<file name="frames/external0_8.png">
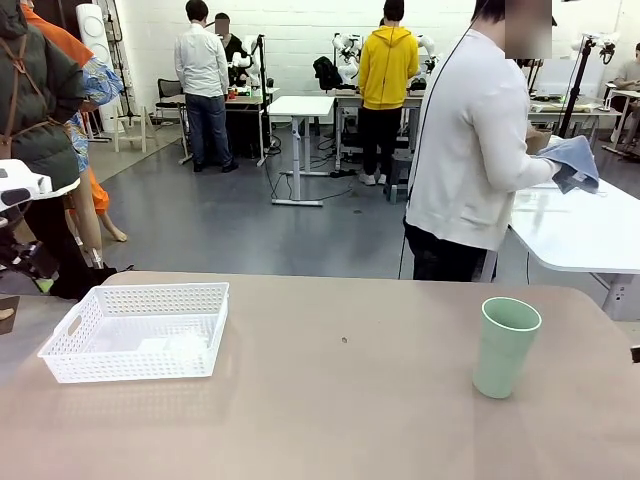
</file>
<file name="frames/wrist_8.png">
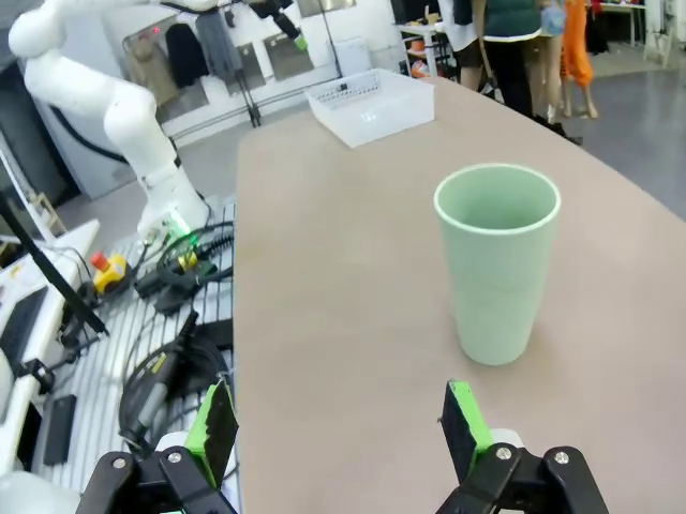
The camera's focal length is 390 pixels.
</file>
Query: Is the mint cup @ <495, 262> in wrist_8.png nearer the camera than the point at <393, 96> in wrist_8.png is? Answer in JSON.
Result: {"result": true}
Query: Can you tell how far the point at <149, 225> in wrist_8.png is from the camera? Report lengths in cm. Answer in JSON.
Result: {"result_cm": 86.0}
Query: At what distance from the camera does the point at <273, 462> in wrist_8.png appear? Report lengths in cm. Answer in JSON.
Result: {"result_cm": 30.8}
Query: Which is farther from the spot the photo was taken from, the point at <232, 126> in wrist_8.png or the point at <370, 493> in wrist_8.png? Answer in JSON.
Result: {"result": "point at <232, 126> in wrist_8.png"}
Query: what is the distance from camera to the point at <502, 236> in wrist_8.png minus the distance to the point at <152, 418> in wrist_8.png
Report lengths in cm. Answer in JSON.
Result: {"result_cm": -28.1}
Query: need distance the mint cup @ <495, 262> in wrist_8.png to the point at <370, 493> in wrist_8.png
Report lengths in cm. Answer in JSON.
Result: {"result_cm": 19.7}
